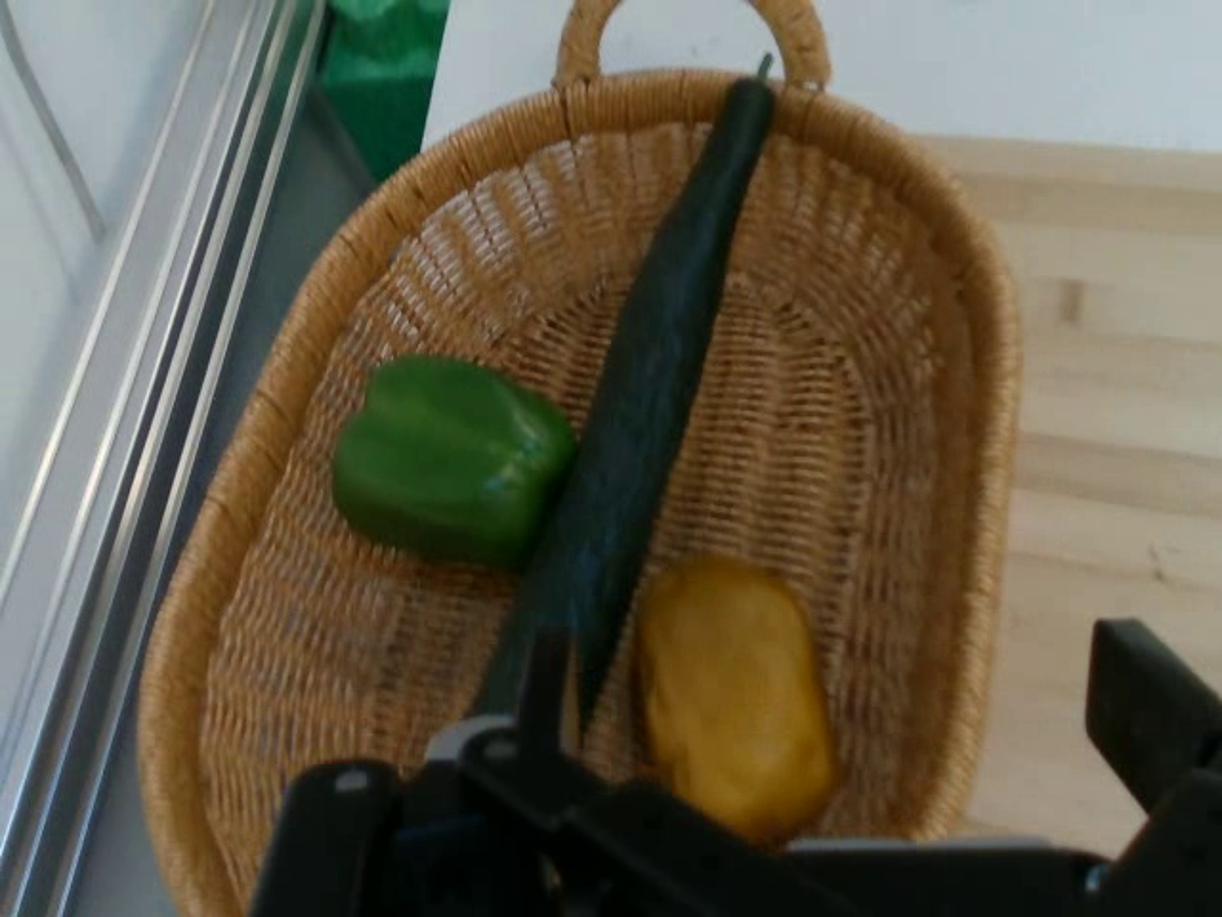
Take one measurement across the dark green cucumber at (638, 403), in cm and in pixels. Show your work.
Physical size: about 3.3 cm
Edges: (598, 388), (686, 421)
Size in pixels = sqrt((686 - 598)^2 + (421 - 388)^2) = 94 px
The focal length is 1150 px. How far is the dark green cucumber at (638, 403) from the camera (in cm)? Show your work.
Depth = focal length * physical size / size in pixels = 1150 * 3.3 / 94 = 40.4 cm
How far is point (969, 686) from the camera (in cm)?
32.0
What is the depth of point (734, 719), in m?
0.35
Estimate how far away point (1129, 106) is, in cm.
51.4
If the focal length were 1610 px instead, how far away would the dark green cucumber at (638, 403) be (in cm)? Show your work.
Depth = focal length * physical size / size in pixels = 1610 * 3.3 / 94 = 56.5 cm
